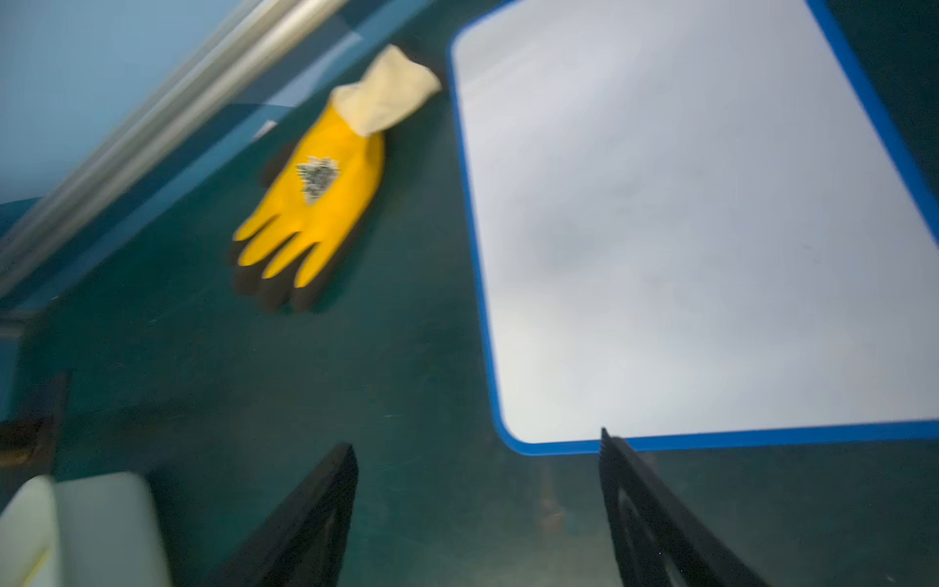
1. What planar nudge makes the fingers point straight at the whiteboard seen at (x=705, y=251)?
right: 12.9 centimetres; up: 2.0 centimetres
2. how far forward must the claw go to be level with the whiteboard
10.7 centimetres
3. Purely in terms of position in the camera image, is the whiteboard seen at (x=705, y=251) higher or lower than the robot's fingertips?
higher
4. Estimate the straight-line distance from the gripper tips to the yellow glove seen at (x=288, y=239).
26.2 centimetres
